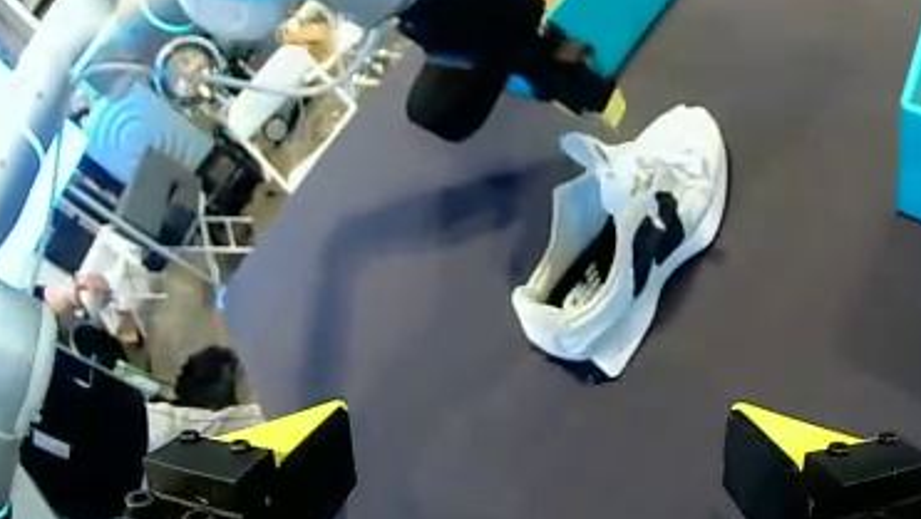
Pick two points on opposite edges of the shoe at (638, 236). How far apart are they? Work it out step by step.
Real span ≈ 13.9 cm
Endpoints: (555, 210), (694, 255)
Span in the image = √((694 - 555)² + (255 - 210)²) = 146 px
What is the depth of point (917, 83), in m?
0.300
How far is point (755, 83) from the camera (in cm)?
55.4
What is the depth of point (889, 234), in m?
0.392
